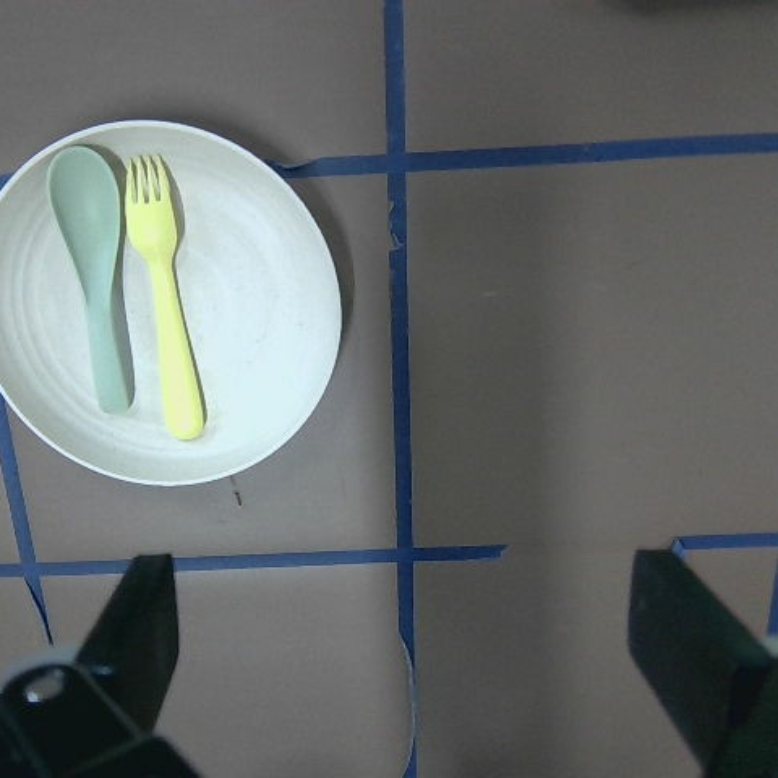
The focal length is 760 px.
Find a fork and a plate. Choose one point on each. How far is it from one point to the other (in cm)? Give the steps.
Fork: at (151, 227), depth ~ 39.8 cm
Plate: at (253, 260), depth ~ 41.7 cm
Gap in the image plane ~ 5.3 cm
Depth gap = 41.7 - 39.8 = 1.9 cm
Straight-line distance = sqrt(gap in the image plane**2 + depth gap**2) = sqrt(5.3**2 + 1.9**2) = 5.6 cm
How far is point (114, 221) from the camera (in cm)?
40.0
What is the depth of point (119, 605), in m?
0.123
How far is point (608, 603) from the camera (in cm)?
48.3
